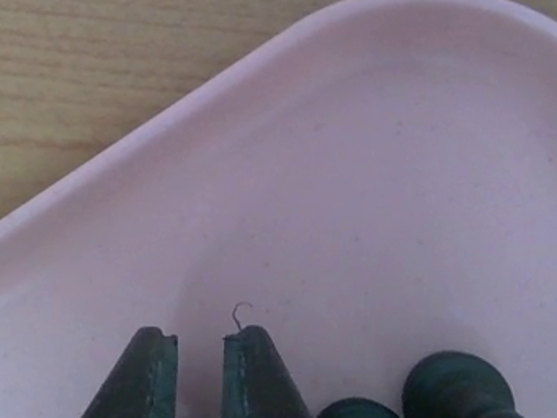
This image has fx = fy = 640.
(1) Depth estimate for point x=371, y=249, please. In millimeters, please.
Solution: 103 mm
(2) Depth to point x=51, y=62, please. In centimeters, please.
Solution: 10.5 cm
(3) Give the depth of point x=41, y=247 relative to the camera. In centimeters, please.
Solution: 9.8 cm
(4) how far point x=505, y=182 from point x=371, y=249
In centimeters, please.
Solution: 2.3 cm
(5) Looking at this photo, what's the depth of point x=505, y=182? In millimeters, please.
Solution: 104 mm
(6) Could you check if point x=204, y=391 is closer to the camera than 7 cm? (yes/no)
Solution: no
